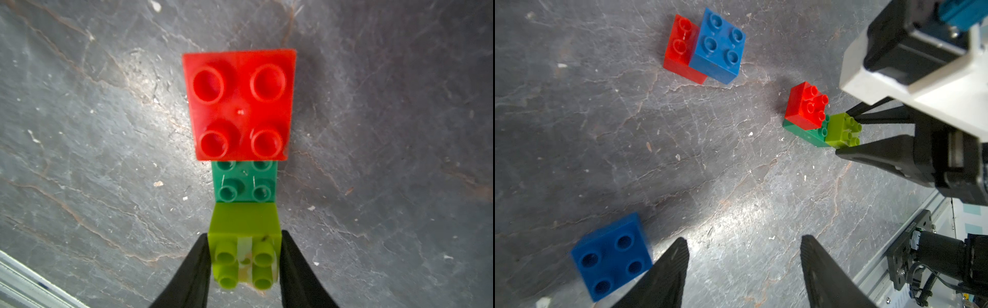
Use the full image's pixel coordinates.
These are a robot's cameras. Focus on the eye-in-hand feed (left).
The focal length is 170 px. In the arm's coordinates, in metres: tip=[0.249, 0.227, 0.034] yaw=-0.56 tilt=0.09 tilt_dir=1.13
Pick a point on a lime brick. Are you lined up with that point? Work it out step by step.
Lime brick: pixel (244, 221)
Where the gripper would land: (243, 248)
Gap right in the picture: about 0.000 m
Gap up in the picture: about 0.022 m
Picture right, in the arm's axes = (cos(yaw), sin(yaw)) = (cos(-0.56), sin(-0.56)) = (0.847, -0.531)
Picture up, in the arm's axes = (-sin(yaw), cos(yaw)) = (0.531, 0.847)
Move = gap right * picture right + gap up * picture up = 0.000 * (0.847, -0.531) + 0.022 * (0.531, 0.847) = (0.012, 0.019) m
Goal = tip + move = (0.249, 0.227) + (0.012, 0.019) = (0.261, 0.246) m
Length of the move = sqrt(0.012^2 + 0.019^2) = 0.022 m
Lined up (within 0.02 m)? 0.022 >= 0.02, so no
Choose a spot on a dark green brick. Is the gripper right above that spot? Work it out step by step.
Dark green brick: pixel (245, 184)
Where the gripper would land: (243, 248)
Gap right in the picture: about 0.000 m
Gap up in the picture: about 0.036 m
Picture right, in the arm's axes = (cos(yaw), sin(yaw)) = (cos(-0.56), sin(-0.56)) = (0.847, -0.531)
Picture up, in the arm's axes = (-sin(yaw), cos(yaw)) = (0.531, 0.847)
Move = gap right * picture right + gap up * picture up = 0.000 * (0.847, -0.531) + 0.036 * (0.531, 0.847) = (0.019, 0.030) m
Goal = tip + move = (0.249, 0.227) + (0.019, 0.030) = (0.268, 0.257) m
Length of the move = sqrt(0.019^2 + 0.030^2) = 0.036 m
Lined up (within 0.02 m)? 0.036 >= 0.02, so no
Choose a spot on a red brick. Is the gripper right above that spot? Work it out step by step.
Red brick: pixel (240, 106)
Where the gripper would land: (243, 248)
Gap right in the picture: about -0.002 m
Gap up in the picture: about 0.074 m
Picture right, in the arm's axes = (cos(yaw), sin(yaw)) = (cos(-0.56), sin(-0.56)) = (0.847, -0.531)
Picture up, in the arm's axes = (-sin(yaw), cos(yaw)) = (0.531, 0.847)
Move = gap right * picture right + gap up * picture up = -0.002 * (0.847, -0.531) + 0.074 * (0.531, 0.847) = (0.038, 0.064) m
Goal = tip + move = (0.249, 0.227) + (0.038, 0.064) = (0.287, 0.291) m
Length of the move = sqrt(0.038^2 + 0.064^2) = 0.074 m
Lined up (within 0.02 m)? 0.074 >= 0.02, so no
